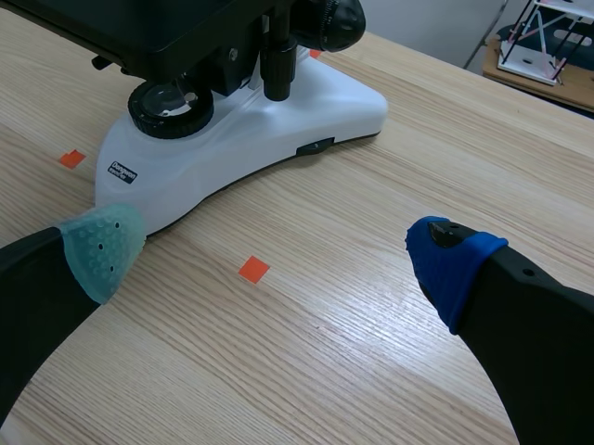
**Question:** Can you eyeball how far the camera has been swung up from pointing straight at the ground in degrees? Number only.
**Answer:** 31

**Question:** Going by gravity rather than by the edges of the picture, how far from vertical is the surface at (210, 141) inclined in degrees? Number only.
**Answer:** 44

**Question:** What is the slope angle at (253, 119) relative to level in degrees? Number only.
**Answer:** 28

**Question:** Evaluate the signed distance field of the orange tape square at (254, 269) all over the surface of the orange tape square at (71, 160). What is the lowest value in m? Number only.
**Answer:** 0.196

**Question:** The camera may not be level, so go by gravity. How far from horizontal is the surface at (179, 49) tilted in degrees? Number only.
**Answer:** 81

